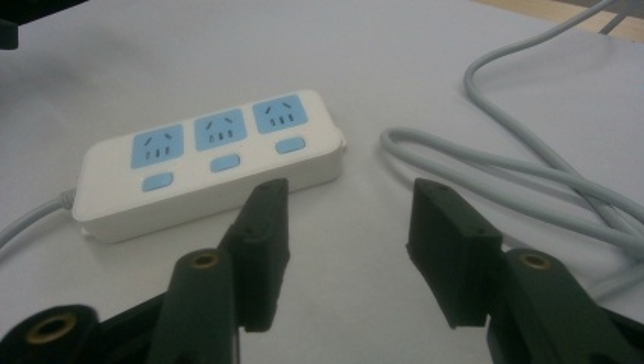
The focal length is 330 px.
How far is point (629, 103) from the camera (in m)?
0.250
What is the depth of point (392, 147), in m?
0.224
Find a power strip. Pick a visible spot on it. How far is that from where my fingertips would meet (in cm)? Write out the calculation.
Where the fingertips would meet: pixel (347, 201), depth ≈ 11.2 cm
Power strip: pixel (178, 172), depth ≈ 20.1 cm
Forward = object depth − fingertip depth = 20.1 − 11.2 = 8.9 cm
Right of the fingertips ≈ -9.6 cm
Down from the fingertips ≈ -1.3 cm
Straight-line distance = √(forward² + right² + down²) = √(8.9² + (-9.6)² + (-1.3)²) = 13.2 cm
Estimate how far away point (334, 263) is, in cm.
18.8
